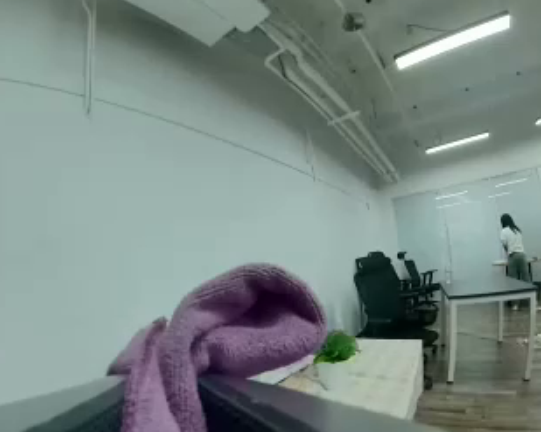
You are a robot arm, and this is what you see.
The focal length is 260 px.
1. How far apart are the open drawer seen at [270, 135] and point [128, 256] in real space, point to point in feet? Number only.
Not found
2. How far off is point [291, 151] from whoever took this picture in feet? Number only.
9.6
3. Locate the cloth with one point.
[188, 418]
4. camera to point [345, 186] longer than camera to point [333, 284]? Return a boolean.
True
